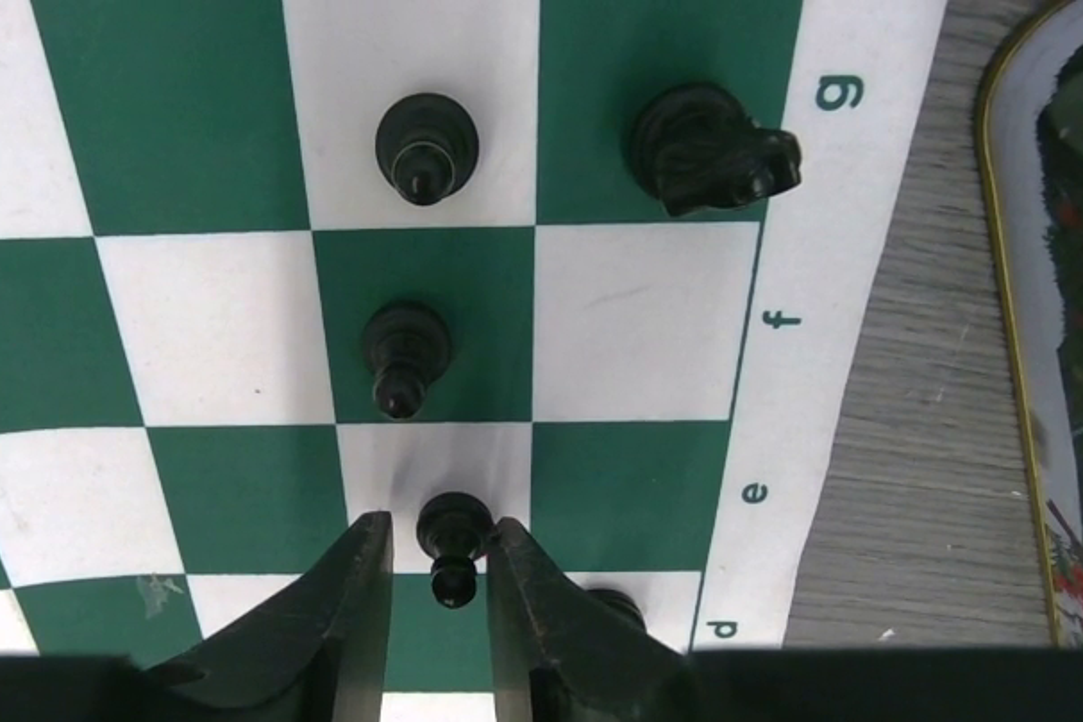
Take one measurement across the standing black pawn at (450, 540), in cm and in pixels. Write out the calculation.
Physical span ≈ 2.1 cm
Edges: (435, 597), (463, 493)
Span in pixels = √((463 − 435)² + (597 − 493)²) = 108 px
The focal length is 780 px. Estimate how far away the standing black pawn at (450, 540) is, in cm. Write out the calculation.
Depth = focal length × physical span ÷ span in pixels = 780 × 2.1 ÷ 108 = 15.2 cm
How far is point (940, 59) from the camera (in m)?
0.113
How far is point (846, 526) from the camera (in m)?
0.158
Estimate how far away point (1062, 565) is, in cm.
15.2
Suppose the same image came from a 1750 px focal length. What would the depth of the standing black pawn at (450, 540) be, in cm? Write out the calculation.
Depth = focal length × physical span ÷ span in pixels = 1750 × 2.1 ÷ 108 = 34.0 cm
